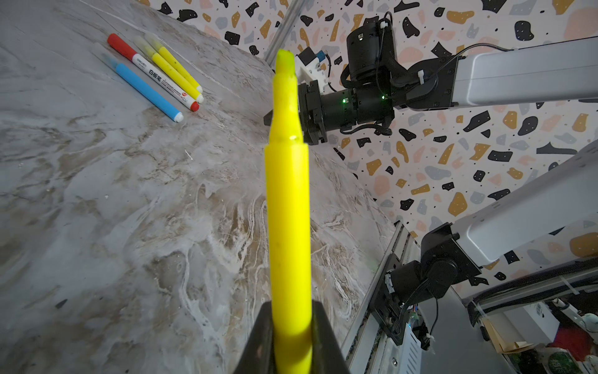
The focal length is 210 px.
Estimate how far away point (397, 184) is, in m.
0.669
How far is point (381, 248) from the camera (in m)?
0.492
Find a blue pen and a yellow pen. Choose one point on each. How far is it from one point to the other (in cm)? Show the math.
Blue pen: at (100, 52), depth ≈ 29.6 cm
Yellow pen: at (287, 153), depth ≈ 6.3 cm
Gap across the image ≈ 32.4 cm
Depth gap = 29.6 − 6.3 = 23.3 cm
Straight-line distance = √(gap across the image² + depth gap²) = √(32.4² + 23.3²) = 39.9 cm
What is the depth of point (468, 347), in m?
0.487
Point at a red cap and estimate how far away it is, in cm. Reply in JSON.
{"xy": [117, 43], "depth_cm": 31.1}
